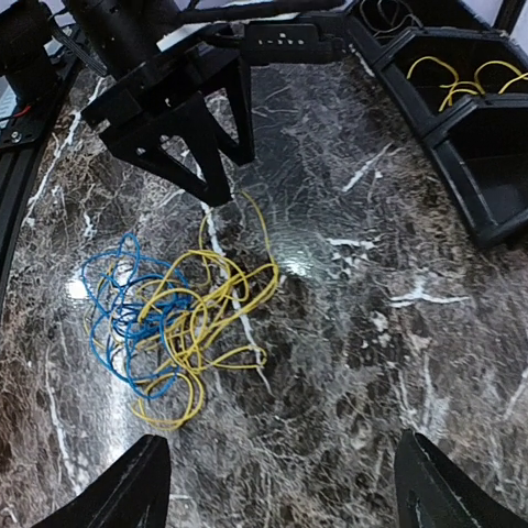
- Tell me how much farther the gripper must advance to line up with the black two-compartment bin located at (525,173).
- 30.0 cm
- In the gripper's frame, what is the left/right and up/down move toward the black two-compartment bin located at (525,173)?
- 27.0 cm to the right, 2.8 cm up
